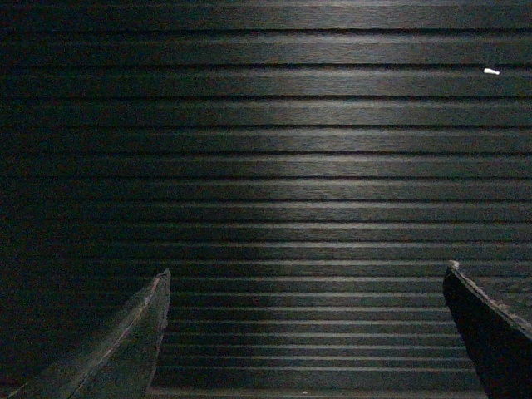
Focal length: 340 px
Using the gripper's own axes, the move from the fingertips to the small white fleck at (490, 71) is 145 mm right, 33 mm up and 186 mm forward.
